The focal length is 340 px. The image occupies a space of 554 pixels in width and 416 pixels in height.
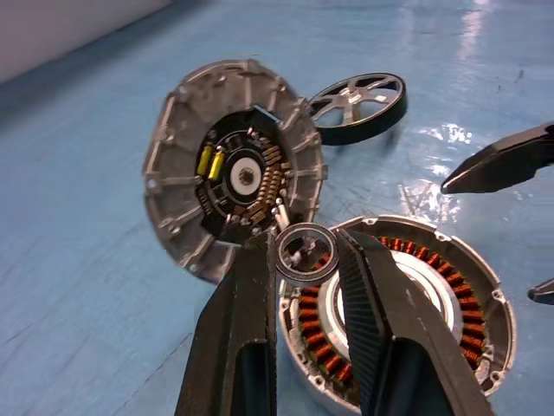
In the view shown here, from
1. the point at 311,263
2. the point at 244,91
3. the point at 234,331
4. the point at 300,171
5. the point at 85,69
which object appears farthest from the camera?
the point at 85,69

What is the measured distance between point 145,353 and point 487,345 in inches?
6.36

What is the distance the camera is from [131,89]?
40.8cm

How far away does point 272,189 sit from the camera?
0.517ft

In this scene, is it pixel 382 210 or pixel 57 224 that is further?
pixel 57 224

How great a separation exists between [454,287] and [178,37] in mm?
515

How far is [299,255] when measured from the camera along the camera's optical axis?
104 mm

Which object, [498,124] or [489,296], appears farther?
[498,124]

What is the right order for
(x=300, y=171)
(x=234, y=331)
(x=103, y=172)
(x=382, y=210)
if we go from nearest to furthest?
(x=234, y=331) → (x=300, y=171) → (x=382, y=210) → (x=103, y=172)

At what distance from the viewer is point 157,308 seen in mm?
199

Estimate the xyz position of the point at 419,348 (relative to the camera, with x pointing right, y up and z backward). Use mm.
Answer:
(26, -25, -61)

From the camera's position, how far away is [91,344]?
0.189 meters

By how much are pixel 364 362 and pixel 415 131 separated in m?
0.244

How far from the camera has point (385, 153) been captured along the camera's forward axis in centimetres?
26.2

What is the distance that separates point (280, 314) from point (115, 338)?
10.2cm

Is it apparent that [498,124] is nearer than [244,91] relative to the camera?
No

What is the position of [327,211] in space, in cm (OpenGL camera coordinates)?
(3.5, -0.1, -23.0)

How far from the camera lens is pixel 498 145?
0.165 meters

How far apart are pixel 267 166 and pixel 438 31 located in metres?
0.366

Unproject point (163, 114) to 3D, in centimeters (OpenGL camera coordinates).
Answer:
(-3.9, 3.3, -11.9)

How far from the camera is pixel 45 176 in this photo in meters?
0.307

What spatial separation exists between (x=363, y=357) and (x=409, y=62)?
14.15 inches

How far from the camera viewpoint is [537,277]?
178 millimetres
